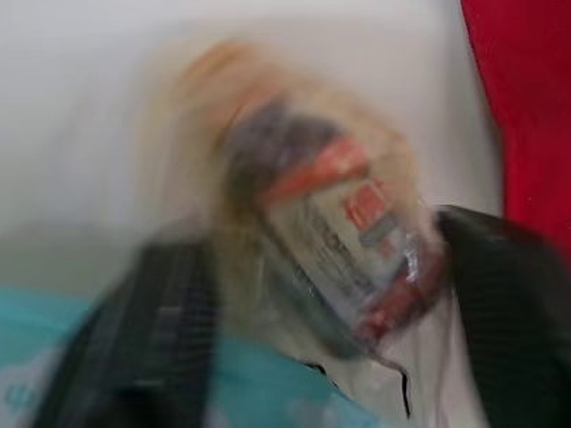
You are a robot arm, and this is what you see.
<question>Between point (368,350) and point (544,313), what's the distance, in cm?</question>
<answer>3 cm</answer>
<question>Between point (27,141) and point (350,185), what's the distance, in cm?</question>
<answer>6 cm</answer>
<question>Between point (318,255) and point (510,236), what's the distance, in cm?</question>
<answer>3 cm</answer>
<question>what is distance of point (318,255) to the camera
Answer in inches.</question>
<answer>4 in</answer>
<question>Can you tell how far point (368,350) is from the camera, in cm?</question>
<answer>9 cm</answer>
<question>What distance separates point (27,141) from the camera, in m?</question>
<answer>0.10 m</answer>
